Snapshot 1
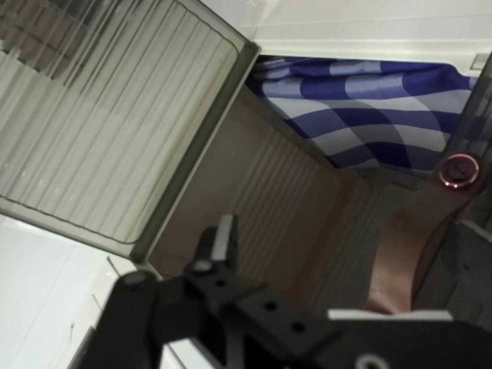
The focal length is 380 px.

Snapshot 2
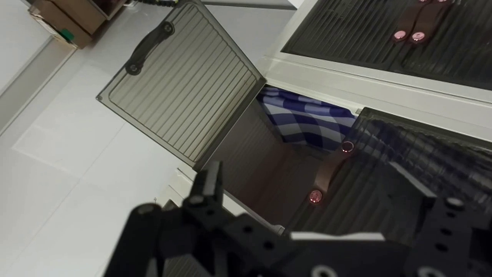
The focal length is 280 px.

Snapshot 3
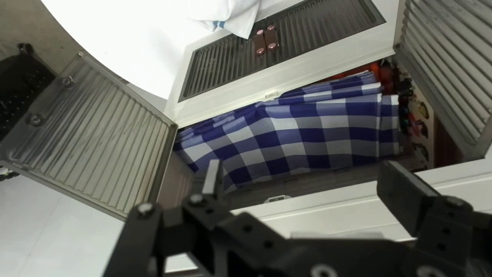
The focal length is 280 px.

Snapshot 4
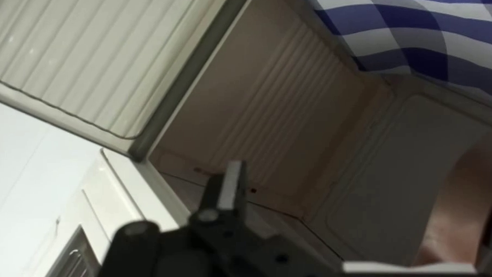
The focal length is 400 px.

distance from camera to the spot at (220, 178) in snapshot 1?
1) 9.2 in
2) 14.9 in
2
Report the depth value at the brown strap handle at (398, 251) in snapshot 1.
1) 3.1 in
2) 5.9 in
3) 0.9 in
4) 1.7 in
2
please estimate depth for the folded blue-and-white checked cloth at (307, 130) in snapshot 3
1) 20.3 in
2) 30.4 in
1
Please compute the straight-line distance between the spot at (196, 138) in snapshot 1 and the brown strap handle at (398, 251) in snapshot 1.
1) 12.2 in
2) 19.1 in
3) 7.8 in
3
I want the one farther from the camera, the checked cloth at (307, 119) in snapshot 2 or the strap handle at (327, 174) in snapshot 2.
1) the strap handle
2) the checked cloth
2
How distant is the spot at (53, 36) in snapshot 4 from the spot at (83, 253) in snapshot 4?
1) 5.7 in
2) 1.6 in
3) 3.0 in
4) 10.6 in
1
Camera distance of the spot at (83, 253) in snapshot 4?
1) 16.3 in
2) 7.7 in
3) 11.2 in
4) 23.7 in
3
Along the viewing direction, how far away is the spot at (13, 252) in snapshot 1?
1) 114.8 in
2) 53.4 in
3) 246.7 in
2
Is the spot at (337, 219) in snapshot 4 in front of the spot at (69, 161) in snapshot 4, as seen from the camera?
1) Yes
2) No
1
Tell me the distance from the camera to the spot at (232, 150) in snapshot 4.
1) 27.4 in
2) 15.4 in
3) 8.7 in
2
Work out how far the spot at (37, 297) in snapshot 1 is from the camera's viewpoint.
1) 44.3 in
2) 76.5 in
1
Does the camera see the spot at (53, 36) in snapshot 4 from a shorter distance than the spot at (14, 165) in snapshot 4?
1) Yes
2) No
1
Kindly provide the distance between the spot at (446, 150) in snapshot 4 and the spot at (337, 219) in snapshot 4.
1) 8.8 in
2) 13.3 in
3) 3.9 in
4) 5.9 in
4
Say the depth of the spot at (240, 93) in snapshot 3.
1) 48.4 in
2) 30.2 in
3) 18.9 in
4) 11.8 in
3
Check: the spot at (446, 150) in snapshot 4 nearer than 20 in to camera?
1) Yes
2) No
1
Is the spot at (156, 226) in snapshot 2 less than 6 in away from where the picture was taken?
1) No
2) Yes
2
